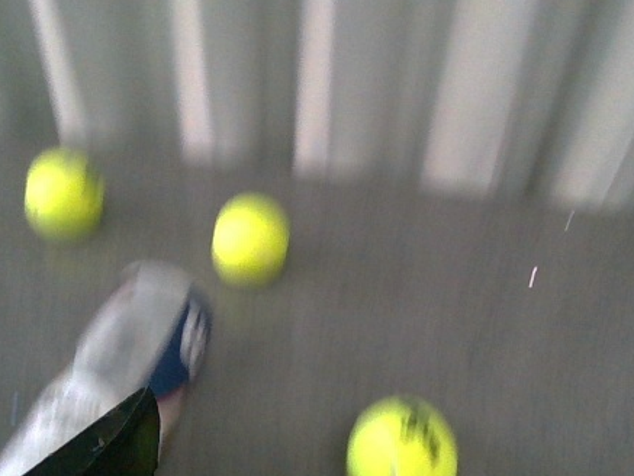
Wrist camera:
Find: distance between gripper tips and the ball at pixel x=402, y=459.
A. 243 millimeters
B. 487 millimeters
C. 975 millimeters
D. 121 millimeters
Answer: A. 243 millimeters
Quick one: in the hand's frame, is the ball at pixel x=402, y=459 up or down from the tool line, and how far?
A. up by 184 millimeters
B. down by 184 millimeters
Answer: B. down by 184 millimeters
